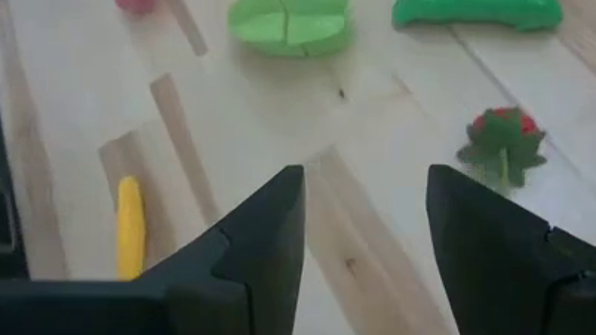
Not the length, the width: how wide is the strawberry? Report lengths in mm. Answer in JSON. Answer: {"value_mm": 34}
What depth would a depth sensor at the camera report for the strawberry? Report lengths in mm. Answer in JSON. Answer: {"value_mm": 225}
